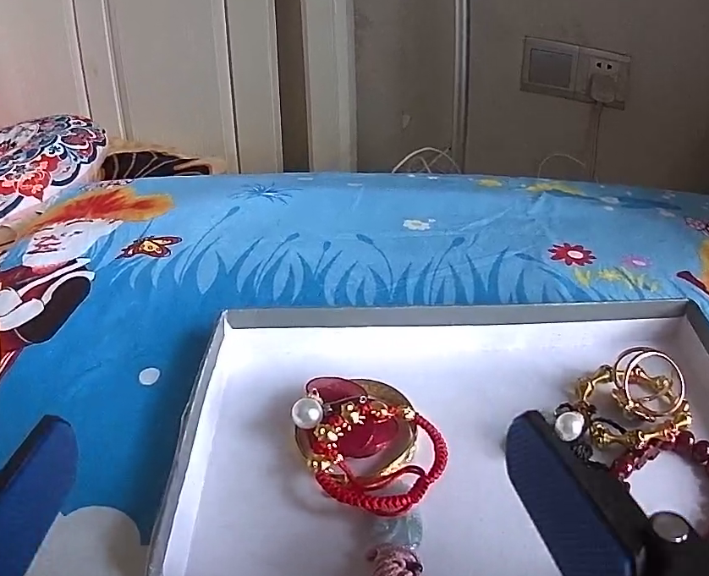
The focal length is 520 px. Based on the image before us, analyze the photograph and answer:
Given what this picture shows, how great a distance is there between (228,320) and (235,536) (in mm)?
121

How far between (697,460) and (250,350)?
0.255m

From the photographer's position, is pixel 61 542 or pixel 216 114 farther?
pixel 216 114

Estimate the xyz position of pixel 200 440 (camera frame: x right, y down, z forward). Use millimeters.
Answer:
(-69, 71, 226)

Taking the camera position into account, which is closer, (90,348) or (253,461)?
(253,461)

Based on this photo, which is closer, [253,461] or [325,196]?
[253,461]

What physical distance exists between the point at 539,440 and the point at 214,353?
7.58 inches

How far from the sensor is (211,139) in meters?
0.873

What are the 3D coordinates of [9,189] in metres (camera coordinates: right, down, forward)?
(-0.433, -0.125, 0.548)

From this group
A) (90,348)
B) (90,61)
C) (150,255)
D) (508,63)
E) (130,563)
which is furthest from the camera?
(90,61)

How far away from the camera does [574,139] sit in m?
0.771

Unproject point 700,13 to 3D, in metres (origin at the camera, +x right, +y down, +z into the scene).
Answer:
(0.558, -0.414, 0.598)

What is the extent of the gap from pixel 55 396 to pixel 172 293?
111 millimetres

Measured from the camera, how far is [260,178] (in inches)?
18.72

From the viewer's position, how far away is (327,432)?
22.1 centimetres

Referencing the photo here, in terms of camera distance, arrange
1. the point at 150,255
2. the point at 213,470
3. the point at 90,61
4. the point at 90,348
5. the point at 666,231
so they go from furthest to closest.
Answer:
the point at 90,61 → the point at 666,231 → the point at 150,255 → the point at 90,348 → the point at 213,470

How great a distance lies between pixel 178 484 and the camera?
19.2 centimetres

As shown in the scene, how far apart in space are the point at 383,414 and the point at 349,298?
12.6 cm

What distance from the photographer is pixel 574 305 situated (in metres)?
0.286

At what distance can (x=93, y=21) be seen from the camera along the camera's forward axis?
0.781 m

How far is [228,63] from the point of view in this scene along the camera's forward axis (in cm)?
78.7

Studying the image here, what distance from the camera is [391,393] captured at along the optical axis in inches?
10.04

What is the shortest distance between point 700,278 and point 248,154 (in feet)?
2.404
